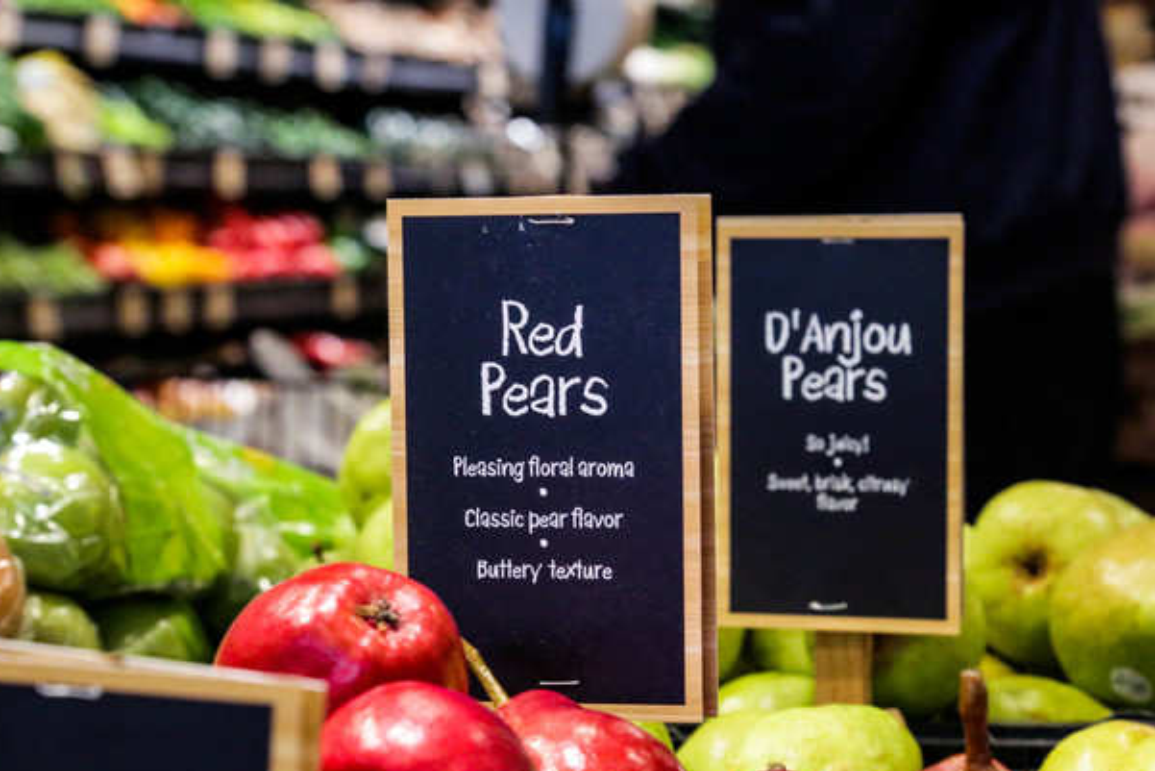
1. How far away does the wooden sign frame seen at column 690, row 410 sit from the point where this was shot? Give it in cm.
Roughly 79.9 cm from the viewpoint.
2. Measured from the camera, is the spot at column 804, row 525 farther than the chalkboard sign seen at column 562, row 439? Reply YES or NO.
YES
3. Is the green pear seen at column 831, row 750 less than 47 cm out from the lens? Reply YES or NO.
NO
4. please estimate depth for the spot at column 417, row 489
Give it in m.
Roughly 0.818 m.
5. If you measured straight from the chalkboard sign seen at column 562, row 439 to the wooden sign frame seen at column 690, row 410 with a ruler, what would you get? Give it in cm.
4.4 cm or so.
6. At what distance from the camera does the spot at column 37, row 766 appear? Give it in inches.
Maybe 23.2 in.
